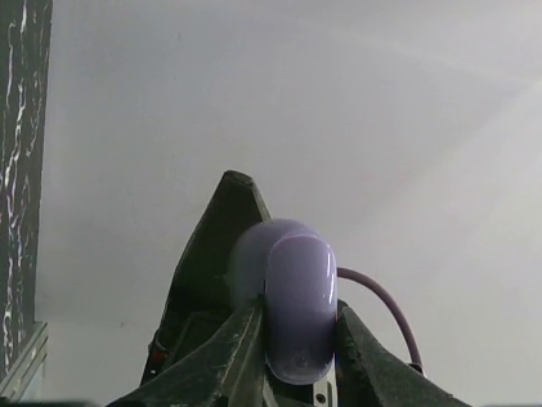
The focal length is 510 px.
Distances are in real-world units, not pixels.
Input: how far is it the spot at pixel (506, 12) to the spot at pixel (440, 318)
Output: about 50.8 cm
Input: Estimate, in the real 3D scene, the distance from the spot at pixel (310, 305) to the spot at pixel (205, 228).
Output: about 10.2 cm
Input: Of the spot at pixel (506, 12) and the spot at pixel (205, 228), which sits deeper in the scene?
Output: the spot at pixel (506, 12)
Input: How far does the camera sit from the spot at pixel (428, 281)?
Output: about 83.2 cm
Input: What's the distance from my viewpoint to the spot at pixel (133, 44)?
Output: about 71.2 cm
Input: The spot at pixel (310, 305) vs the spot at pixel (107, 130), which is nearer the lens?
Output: the spot at pixel (310, 305)
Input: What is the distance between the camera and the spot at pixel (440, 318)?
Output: about 85.1 cm
